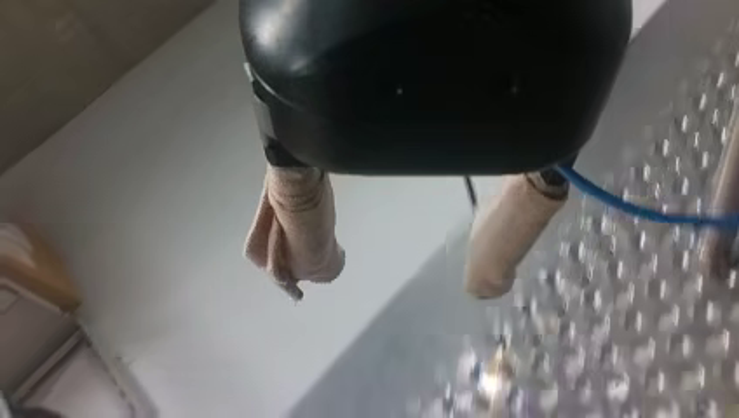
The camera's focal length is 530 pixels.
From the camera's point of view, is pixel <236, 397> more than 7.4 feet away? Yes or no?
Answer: no
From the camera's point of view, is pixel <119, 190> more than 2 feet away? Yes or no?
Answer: yes
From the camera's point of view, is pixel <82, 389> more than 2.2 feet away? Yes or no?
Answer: yes
